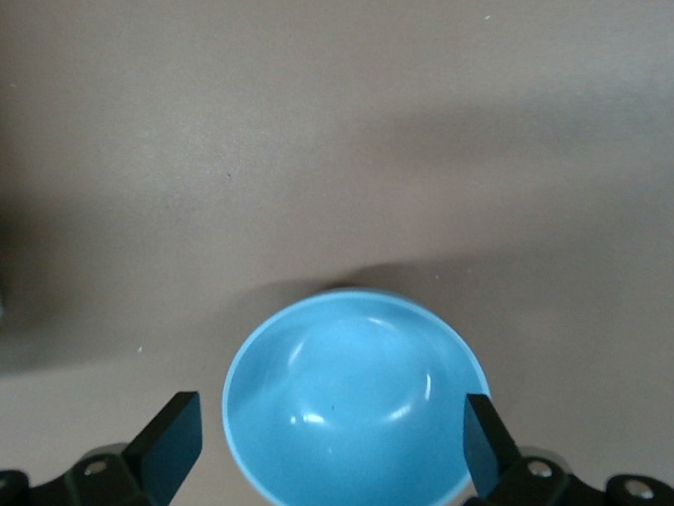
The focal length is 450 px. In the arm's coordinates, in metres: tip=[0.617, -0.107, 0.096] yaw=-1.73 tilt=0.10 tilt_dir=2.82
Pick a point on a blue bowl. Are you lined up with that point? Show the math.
Blue bowl: at (345, 391)
Going straight down, the gripper lands at: (344, 332)
Gap right in the picture ≈ -0.001 m
Gap up in the picture ≈ -0.036 m
Picture right, in the arm's axes = (cos(yaw), sin(yaw)) = (cos(-1.73), sin(-1.73)) = (-0.159, -0.987)
Picture up, in the arm's axes = (-sin(yaw), cos(yaw)) = (0.987, -0.159)
Move = gap right * picture right + gap up * picture up = -0.001 * (-0.159, -0.987) + (-0.036) * (0.987, -0.159) = (-0.035, 0.007) m
Goal = tip + move = (0.617, -0.107) + (-0.035, 0.007) = (0.582, -0.100) m
Distance to move = sqrt((-0.035)^2 + 0.007^2) = 0.036 m
Lined up (within 0.02 m)? 0.036 >= 0.02, so no
